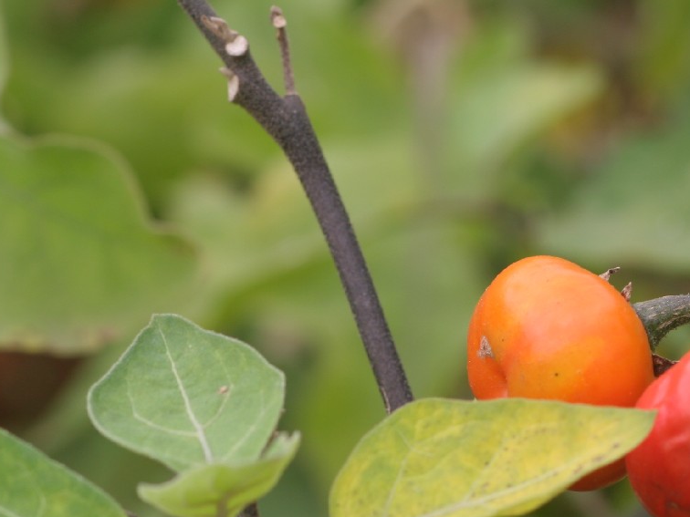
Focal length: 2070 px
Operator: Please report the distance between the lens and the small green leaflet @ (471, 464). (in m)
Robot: 0.297 m, roughly.
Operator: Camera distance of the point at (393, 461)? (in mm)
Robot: The camera is 305 mm from the point at (393, 461).
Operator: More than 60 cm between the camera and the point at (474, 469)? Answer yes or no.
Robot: no
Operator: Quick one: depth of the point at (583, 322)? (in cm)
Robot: Around 32.4 cm.
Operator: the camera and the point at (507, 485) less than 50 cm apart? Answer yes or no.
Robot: yes
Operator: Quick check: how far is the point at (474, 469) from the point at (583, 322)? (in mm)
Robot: About 39 mm.
